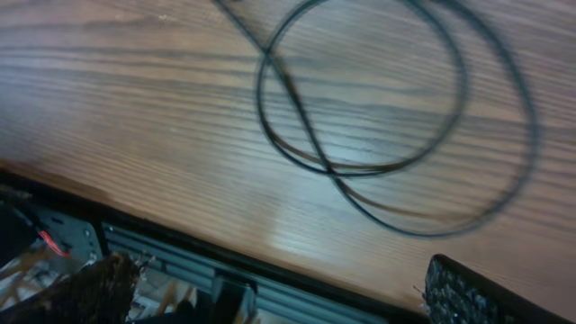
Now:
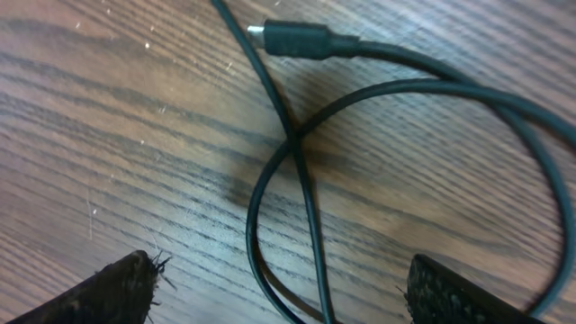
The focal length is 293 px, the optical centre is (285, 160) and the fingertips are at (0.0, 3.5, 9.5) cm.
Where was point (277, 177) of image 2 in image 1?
[265, 80]
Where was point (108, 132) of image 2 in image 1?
[161, 80]
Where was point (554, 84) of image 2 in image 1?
out of view
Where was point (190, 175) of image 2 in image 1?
[216, 93]
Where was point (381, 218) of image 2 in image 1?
[338, 91]
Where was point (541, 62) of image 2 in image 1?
out of view
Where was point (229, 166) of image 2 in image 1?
[236, 81]
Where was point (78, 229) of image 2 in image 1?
[168, 143]
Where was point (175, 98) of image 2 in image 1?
[190, 47]
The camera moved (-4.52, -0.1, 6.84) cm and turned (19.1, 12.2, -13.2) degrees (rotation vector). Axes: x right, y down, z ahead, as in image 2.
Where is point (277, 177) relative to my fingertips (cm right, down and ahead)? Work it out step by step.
Same point in image 1: (265, 80)
Lens distortion: small
With the camera's turn undone = (265, 80) rotated by (-19.1, -12.2, 13.2) degrees = (210, 168)
Parallax in x = 210 − 277 = -67 px
Pixels from centre = 210 − 285 = -75 px
Depth = (focal length × move right − pixels from centre × move ahead) / parallax = (293 × (-4.52) − (-75) × 6.84) / (-67) = (-1324.36 − (-513)) / (-67) = -811.36 / (-67) = 12.1 cm
Right of the camera = (x − centre x) × depth / focal length = (277 − 285) × 12.1 / 293 = -0.3 cm
Down from the camera = (y − centre y) × depth / focal length = (177 − 160) × 12.1 / 293 = 0.7 cm
From the fingertips = (right, down, depth) − fingertips = (-0.3, 0.7, 12.1) − (0.0, 3.5, 9.5) = (-0.3, -2.8, 2.6) cm
Between the fingers? no
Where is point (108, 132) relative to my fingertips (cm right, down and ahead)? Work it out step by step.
Same point in image 1: (161, 80)
Lens distortion: small
With the camera's turn undone = (161, 80) rotated by (-19.1, -12.2, 13.2) degrees = (101, 141)
Parallax in y = 141 − 132 = 9 px, too small to triangulate
Estimated depth ≈ 13.2 cm
Right of the camera = (x − centre x) × depth / focal length = (108 − 285) × 13.2 / 293 = -8.0 cm
Down from the camera = (y − centre y) × depth / focal length = (132 − 160) × 13.2 / 293 = -1.3 cm
From the fingertips = (right, down, depth) − fingertips = (-8.0, -1.3, 13.2) − (0.0, 3.5, 9.5) = (-8.0, -4.8, 3.7) cm
Between the fingers? no
